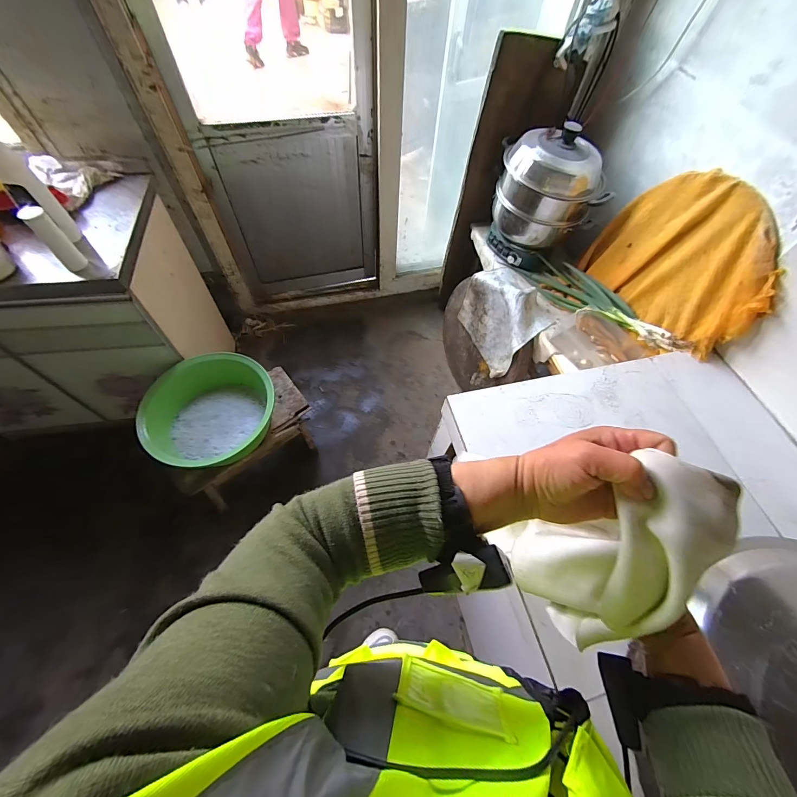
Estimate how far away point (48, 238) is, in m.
0.716
